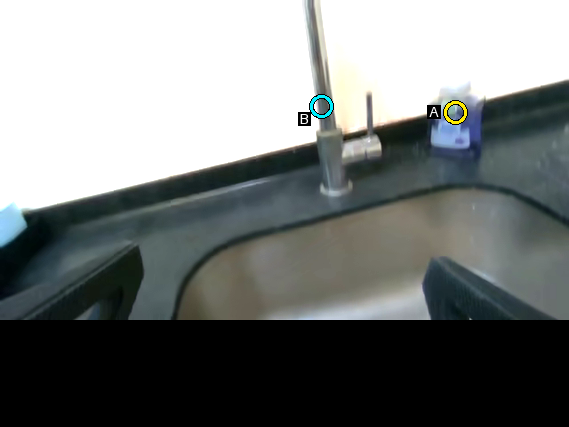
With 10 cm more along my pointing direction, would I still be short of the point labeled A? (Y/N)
Y

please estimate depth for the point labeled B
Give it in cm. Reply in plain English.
Estimated at 37.4 cm.

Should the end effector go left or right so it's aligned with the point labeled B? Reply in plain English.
I'm going with right.

